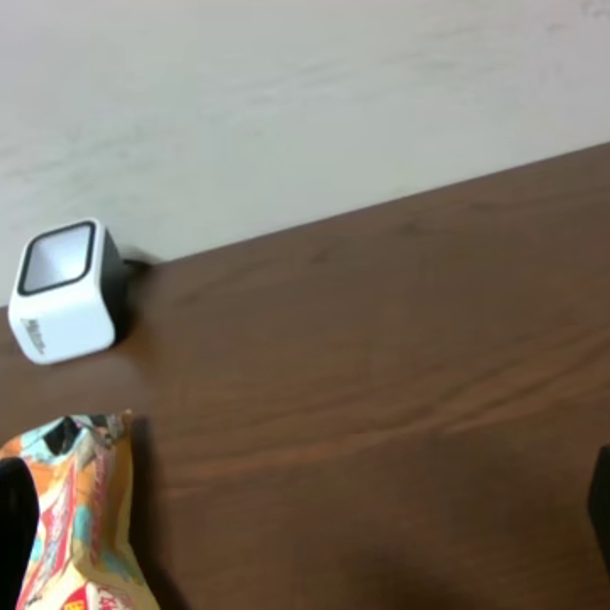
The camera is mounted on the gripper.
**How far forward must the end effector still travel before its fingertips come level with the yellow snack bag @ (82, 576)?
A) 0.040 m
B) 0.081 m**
B) 0.081 m

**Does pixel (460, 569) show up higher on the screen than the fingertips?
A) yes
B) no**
B) no

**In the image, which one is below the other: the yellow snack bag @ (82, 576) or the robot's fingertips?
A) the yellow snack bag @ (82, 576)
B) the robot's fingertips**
A) the yellow snack bag @ (82, 576)

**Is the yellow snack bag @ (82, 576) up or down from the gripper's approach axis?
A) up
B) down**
B) down

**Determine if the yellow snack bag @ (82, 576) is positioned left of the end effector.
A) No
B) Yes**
B) Yes

